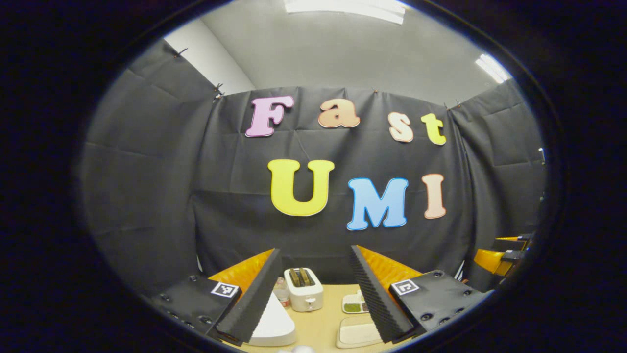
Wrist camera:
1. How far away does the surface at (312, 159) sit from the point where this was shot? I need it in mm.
I'd estimate 865 mm.
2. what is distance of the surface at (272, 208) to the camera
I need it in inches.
About 32.3 in.
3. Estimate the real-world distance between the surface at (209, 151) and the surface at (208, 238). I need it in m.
Just about 0.637 m.
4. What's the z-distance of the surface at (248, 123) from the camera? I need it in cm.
Its depth is about 89.1 cm.
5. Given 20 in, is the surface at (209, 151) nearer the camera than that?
no
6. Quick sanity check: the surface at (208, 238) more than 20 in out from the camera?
yes
